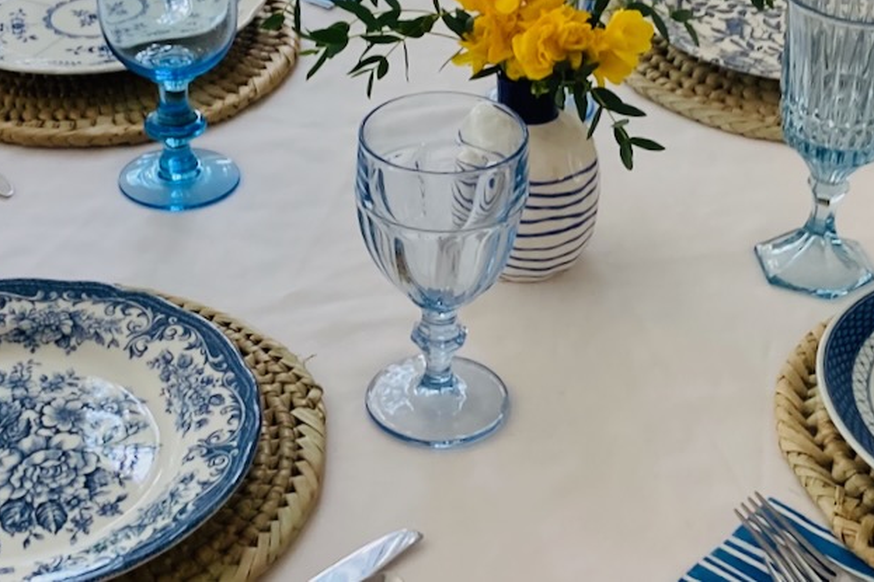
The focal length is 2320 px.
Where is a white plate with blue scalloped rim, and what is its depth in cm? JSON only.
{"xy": [38, 2], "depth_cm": 165.9}
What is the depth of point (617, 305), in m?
1.364
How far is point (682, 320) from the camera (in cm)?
135.0
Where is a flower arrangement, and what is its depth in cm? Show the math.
Pixel: (533, 16)
Edges: (265, 25), (770, 0)
Apparent size = √((770 - 265)² + (25 - 0)²) = 506 px
Actual size ≈ 28.0 cm
Distance from the camera = focal length × actual size / apparent size = 2320 × 28.0 / 506 = 128.4 cm
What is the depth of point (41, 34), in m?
1.612
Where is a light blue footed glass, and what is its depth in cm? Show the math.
Pixel: (441, 251)
Edges: (438, 446), (444, 93)
Apparent size = √((444 - 438)² + (446 - 93)²) = 353 px
Actual size ≈ 18.9 cm
Distance from the camera = focal length × actual size / apparent size = 2320 × 18.9 / 353 = 124.2 cm
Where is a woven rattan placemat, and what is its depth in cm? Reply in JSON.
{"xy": [68, 93], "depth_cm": 155.2}
